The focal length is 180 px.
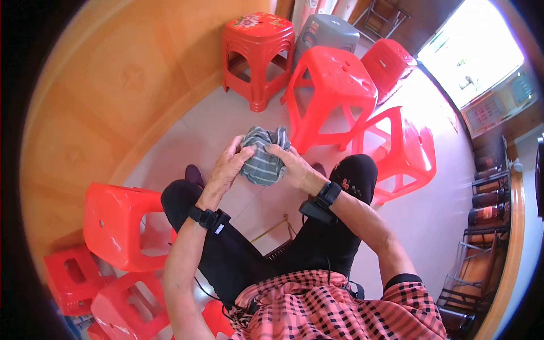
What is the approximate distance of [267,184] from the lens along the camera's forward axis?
0.368m

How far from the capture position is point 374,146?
3.254ft

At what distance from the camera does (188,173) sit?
2.569 ft

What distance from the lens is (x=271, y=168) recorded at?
352mm

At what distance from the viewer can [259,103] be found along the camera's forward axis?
2.955 feet

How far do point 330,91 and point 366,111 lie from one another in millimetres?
208

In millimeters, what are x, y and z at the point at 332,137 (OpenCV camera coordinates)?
(228, -194, 810)

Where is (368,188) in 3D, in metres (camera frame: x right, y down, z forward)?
(0.201, 0.026, 0.388)

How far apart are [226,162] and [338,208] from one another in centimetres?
24.9

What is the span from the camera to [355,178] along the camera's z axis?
41.2 cm

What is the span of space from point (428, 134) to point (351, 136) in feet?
1.306

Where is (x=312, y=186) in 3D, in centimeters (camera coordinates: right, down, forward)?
(5.7, 1.9, 36.0)

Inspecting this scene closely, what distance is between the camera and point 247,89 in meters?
0.803

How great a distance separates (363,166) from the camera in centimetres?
40.8

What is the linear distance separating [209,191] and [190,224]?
0.074 meters

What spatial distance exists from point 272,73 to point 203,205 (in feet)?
2.856

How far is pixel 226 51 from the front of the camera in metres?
0.665
